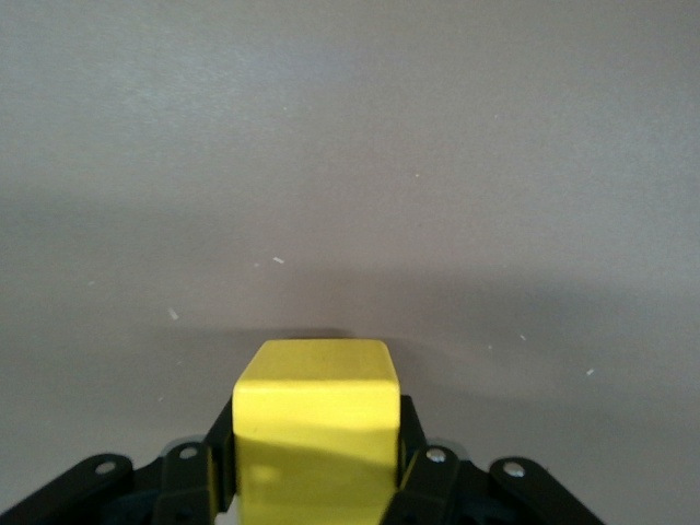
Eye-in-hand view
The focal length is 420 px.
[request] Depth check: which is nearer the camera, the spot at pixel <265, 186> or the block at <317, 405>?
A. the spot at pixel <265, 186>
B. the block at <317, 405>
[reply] B
